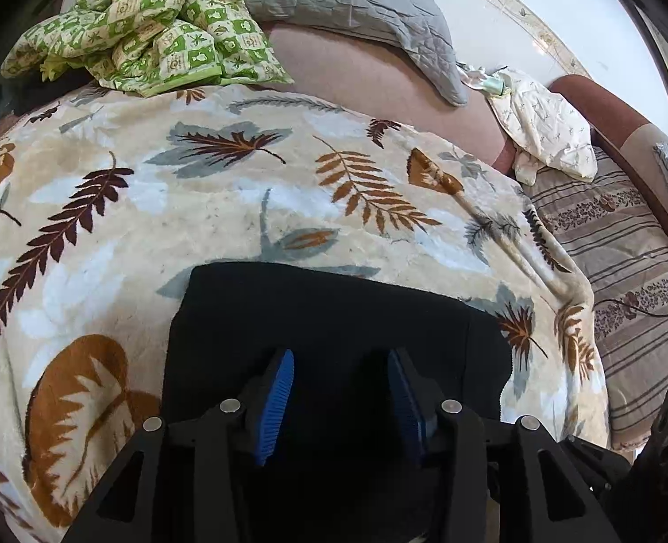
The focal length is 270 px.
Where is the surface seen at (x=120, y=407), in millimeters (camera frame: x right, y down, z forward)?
(-117, 71, 100)

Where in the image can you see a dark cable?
(636, 308)

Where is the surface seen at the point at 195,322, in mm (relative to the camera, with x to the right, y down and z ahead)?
(-72, 26, 127)

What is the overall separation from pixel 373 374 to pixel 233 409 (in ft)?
0.240

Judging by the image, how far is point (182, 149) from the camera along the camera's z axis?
0.237m

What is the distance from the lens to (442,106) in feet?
1.635

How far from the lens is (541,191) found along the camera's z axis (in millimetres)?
531

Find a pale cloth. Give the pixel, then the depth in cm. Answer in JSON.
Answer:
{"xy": [548, 129], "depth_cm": 46.2}

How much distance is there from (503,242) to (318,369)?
35.8 centimetres

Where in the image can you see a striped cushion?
(623,257)

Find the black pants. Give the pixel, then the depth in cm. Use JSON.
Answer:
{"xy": [336, 315], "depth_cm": 13.9}

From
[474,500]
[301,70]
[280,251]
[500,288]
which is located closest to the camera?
[474,500]

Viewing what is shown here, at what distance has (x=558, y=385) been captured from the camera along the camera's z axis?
0.192m

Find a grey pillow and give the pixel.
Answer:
(372, 17)

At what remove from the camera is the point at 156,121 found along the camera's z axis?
0.249m

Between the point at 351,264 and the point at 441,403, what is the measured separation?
155 millimetres

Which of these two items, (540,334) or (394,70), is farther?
(394,70)

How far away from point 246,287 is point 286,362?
0.051 meters

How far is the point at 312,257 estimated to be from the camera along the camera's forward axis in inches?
8.26

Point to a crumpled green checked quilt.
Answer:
[158, 40]

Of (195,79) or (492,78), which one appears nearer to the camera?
(195,79)

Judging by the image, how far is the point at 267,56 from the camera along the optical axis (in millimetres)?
360

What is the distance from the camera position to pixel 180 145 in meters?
0.239
